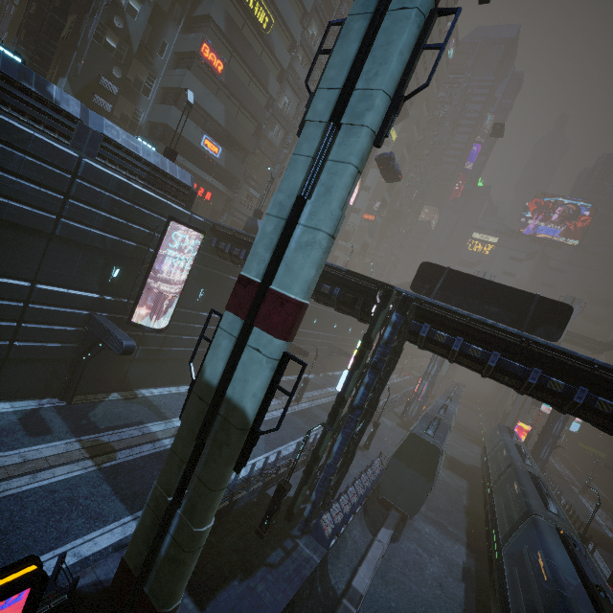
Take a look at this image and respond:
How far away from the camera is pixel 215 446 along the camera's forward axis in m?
8.04

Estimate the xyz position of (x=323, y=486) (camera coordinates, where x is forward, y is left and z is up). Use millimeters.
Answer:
(13977, -764, -8189)

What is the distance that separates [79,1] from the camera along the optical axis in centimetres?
2097

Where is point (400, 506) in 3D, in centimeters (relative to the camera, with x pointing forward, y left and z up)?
(1927, -593, -1255)

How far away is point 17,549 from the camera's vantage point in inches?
361

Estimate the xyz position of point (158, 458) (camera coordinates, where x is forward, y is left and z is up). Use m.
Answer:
(15.09, 7.29, -7.48)

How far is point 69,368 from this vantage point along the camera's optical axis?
631 inches

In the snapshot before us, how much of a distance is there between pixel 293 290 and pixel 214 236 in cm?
1446

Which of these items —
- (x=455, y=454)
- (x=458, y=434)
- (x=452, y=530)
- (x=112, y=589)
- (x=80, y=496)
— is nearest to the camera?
(x=112, y=589)

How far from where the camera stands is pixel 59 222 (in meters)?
13.6

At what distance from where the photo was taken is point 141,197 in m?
15.8

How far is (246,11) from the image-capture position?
26.2 m

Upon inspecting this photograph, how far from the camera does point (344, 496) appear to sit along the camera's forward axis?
56.0 feet

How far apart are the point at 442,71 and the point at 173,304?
9453 cm

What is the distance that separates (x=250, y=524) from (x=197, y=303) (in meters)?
13.8

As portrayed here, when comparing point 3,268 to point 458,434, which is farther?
point 458,434

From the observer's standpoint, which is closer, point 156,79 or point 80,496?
point 80,496

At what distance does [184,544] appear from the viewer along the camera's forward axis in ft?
26.3

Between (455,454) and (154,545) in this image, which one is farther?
(455,454)

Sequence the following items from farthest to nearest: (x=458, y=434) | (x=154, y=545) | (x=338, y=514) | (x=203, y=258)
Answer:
(x=458, y=434)
(x=203, y=258)
(x=338, y=514)
(x=154, y=545)

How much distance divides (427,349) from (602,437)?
2543 inches

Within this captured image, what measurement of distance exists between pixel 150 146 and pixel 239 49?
55.7 feet

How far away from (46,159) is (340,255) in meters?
68.1
